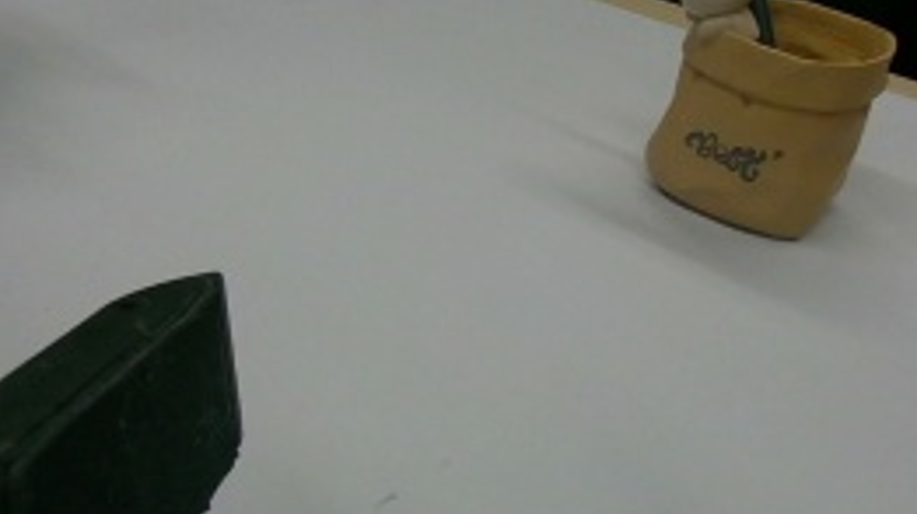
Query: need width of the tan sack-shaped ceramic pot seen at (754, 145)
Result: 7.3 centimeters
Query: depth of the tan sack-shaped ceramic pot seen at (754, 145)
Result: 28.8 centimeters
